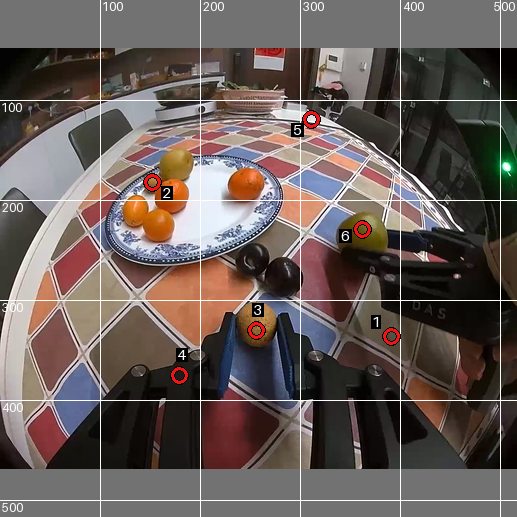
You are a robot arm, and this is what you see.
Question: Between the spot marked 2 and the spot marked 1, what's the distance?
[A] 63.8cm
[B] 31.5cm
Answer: B

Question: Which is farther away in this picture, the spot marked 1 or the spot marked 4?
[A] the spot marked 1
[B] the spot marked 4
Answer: A

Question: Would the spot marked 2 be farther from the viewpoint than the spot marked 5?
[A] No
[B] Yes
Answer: A

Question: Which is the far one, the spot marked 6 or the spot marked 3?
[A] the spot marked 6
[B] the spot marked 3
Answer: A

